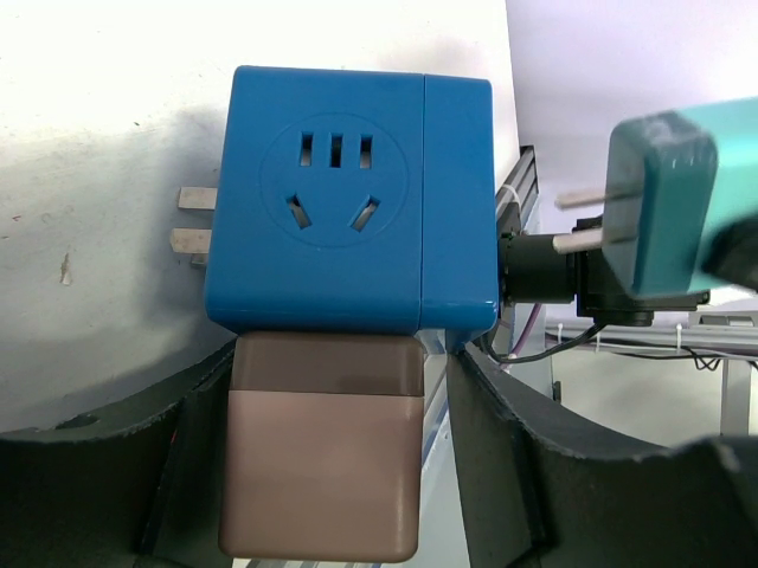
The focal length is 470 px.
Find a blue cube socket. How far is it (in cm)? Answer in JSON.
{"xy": [353, 221], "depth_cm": 9.3}
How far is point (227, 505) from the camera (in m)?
0.09
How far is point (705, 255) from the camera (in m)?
0.10
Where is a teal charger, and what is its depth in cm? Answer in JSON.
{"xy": [682, 166], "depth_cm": 9.3}
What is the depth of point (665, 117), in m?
0.10
